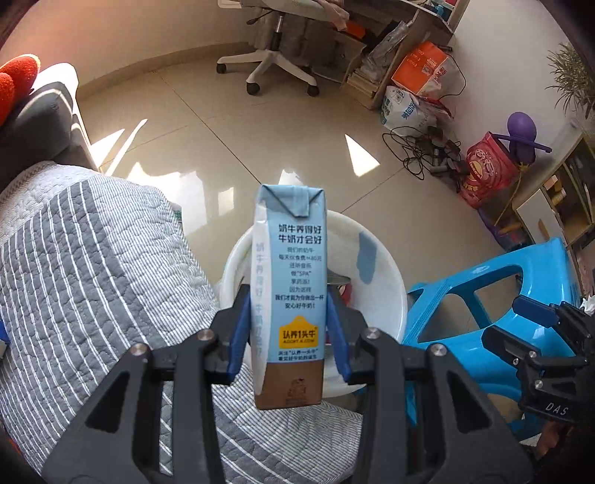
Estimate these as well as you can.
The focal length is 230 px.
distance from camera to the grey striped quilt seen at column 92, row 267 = 18.6 centimetres
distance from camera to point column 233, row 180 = 63.8 centimetres
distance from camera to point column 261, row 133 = 76.8 centimetres
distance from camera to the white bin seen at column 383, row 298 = 24.2 centimetres
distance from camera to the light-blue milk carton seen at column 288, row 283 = 10.7 centimetres
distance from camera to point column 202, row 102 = 81.2 centimetres
